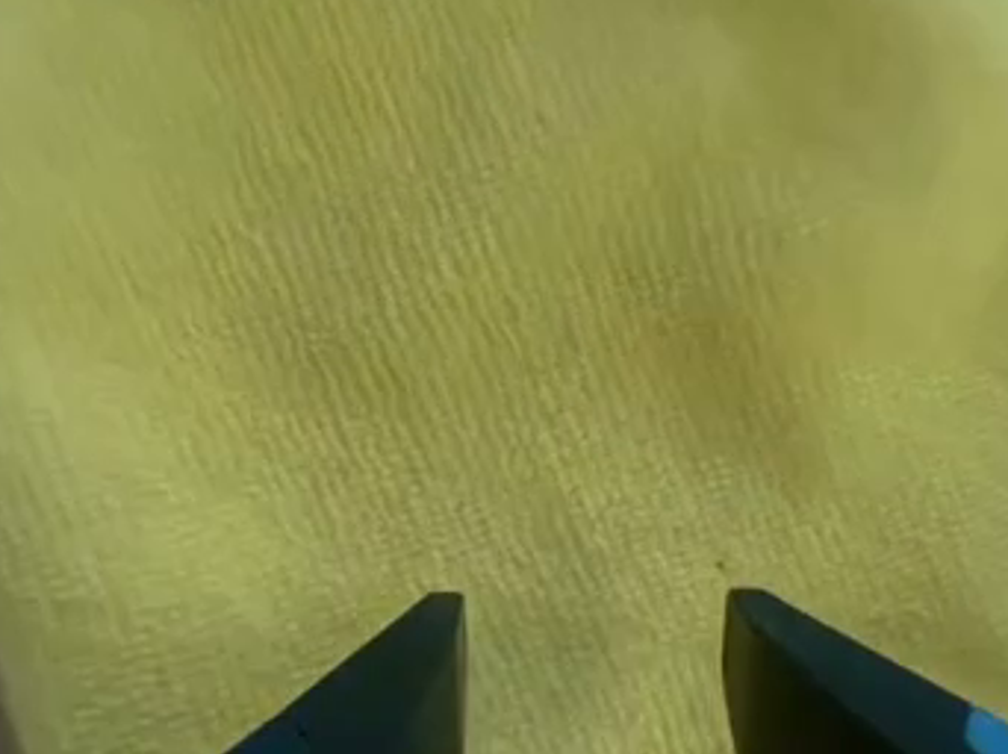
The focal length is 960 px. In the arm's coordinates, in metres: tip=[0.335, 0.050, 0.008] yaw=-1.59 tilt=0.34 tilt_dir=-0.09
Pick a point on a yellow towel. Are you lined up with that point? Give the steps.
Yellow towel: at (534, 272)
Going straight down, the gripper lands at: (592, 609)
Error right in the picture ≈ -0.008 m
Error up in the picture ≈ 0.044 m
Picture right, in the arm's axes = (cos(yaw), sin(yaw)) = (cos(-1.59), sin(-1.59)) = (-0.019, -1.000)
Picture up, in the arm's axes = (-sin(yaw), cos(yaw)) = (1.000, -0.019)
Move = error right * picture right + error up * picture up = -0.008 * (-0.019, -1.000) + 0.044 * (1.000, -0.019) = (0.044, 0.007) m
Target = tip + move = (0.335, 0.050) + (0.044, 0.007) = (0.379, 0.057) m
Length of the move = sqrt(0.044^2 + 0.007^2) = 0.045 m
Lined up (within 0.02 m)? 0.045 >= 0.02, so no
